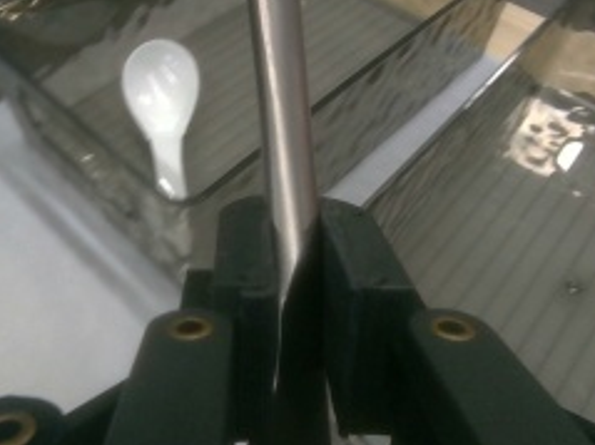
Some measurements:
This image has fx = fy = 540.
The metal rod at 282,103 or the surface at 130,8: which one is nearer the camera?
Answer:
Going with the metal rod at 282,103.
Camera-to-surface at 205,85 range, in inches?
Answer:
Estimated at 12.7 inches.
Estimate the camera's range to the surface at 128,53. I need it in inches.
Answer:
Close to 12.5 inches.
